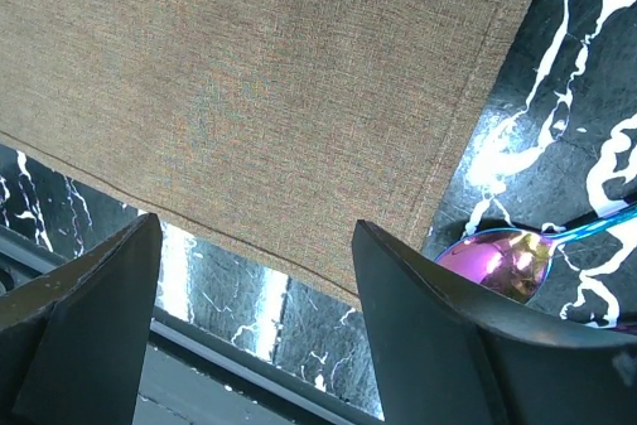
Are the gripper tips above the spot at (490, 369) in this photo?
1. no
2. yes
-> 2
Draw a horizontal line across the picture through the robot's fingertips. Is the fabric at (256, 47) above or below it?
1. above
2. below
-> 1
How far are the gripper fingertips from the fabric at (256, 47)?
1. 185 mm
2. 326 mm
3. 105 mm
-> 3
